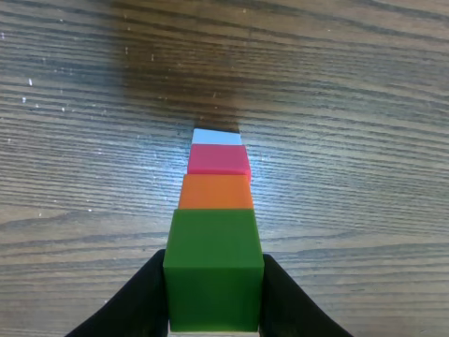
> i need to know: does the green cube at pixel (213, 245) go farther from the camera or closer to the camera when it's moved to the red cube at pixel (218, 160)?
farther
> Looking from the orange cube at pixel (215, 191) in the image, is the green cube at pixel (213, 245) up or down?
down
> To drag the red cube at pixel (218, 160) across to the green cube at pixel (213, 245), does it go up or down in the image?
down
